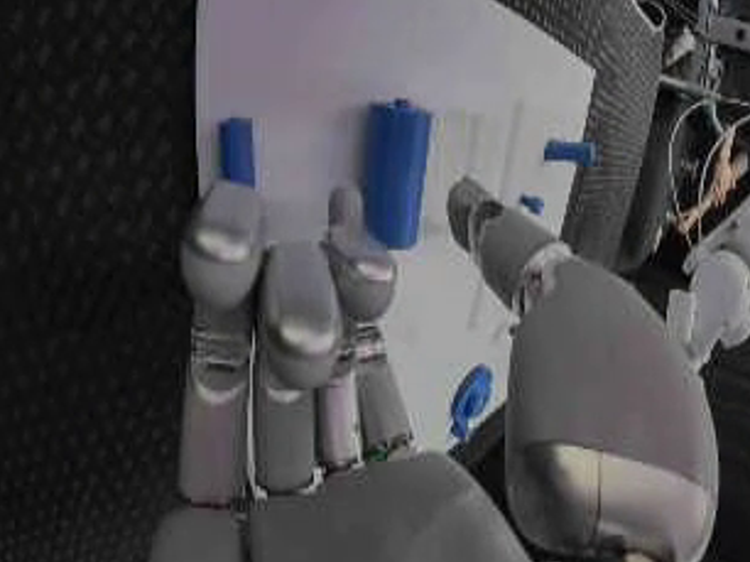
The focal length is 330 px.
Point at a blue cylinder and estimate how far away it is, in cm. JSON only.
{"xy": [395, 131], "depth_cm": 15.7}
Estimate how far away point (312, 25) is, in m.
0.135
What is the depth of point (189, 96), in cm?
11.3
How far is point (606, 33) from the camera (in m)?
0.338
